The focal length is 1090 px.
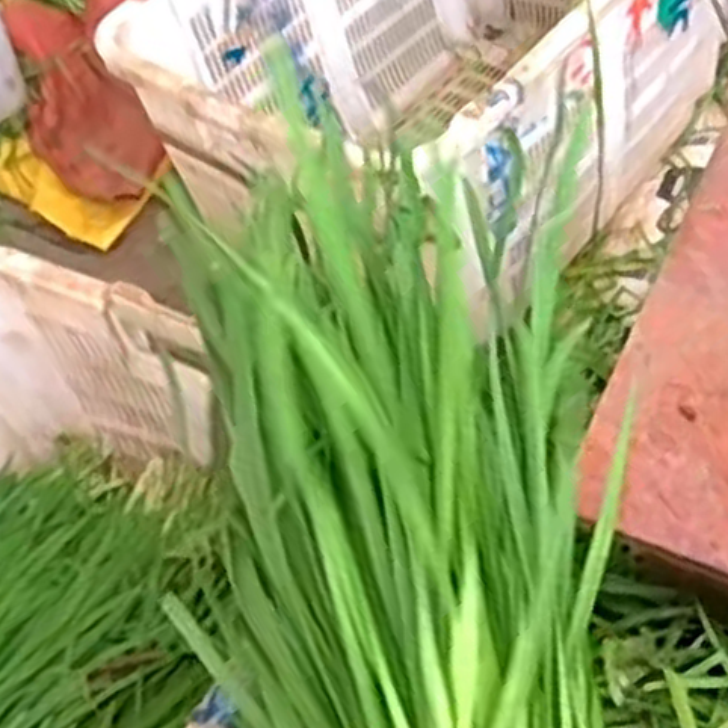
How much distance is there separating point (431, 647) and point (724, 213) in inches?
21.22

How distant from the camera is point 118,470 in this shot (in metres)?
1.08

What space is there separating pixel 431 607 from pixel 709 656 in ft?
1.25

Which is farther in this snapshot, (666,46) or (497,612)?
(666,46)

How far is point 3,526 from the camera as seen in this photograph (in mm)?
1016

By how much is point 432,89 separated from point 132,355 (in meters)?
0.85

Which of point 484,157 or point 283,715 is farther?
point 484,157

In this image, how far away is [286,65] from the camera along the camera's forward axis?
137.8 centimetres

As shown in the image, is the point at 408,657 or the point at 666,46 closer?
the point at 408,657

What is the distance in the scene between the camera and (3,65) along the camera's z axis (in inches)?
62.53

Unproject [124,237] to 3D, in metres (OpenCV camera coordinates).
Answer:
(-0.307, -0.163, 1.417)

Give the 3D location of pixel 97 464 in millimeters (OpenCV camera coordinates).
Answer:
(-259, 97, 1084)

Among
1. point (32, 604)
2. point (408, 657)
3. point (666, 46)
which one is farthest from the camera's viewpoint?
point (666, 46)

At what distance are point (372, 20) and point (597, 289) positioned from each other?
1.729 feet

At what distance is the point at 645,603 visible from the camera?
29.19 inches

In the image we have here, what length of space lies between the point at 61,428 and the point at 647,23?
74.6cm

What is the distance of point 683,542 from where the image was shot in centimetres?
64.5

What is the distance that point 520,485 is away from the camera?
414 mm

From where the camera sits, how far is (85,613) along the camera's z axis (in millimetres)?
923

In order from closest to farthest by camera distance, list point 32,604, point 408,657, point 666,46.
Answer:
point 408,657
point 32,604
point 666,46

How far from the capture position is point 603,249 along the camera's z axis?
4.262 feet

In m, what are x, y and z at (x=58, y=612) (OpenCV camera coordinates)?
(-0.252, 0.205, 0.926)

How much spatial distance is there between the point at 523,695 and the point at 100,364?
66.1 centimetres
